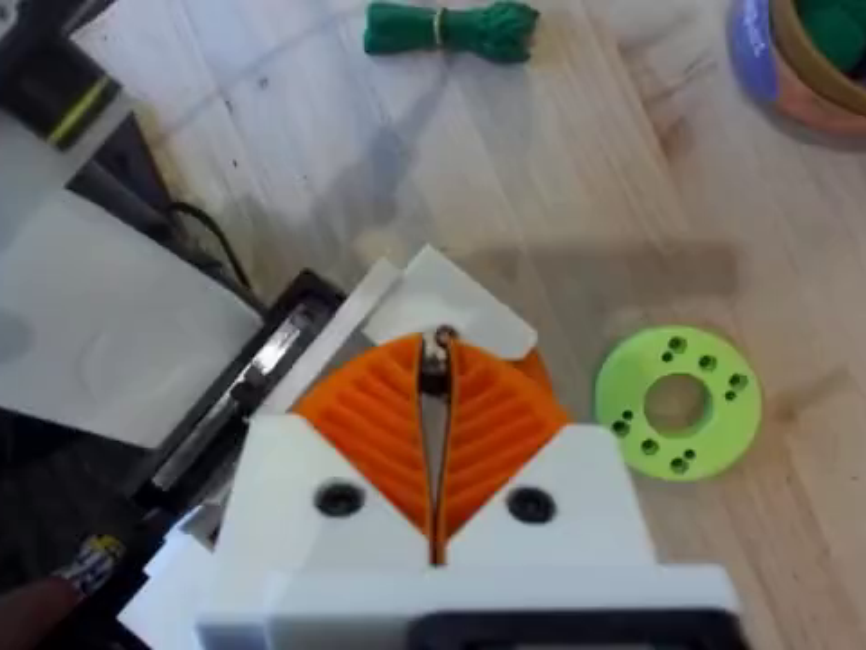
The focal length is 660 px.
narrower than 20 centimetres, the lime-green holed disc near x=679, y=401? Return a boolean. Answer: True
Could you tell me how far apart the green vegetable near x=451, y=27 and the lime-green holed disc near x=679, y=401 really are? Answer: 25.3 centimetres.
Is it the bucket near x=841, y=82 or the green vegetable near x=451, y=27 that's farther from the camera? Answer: The green vegetable.
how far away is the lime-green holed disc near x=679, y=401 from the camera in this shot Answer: 38.8 centimetres.
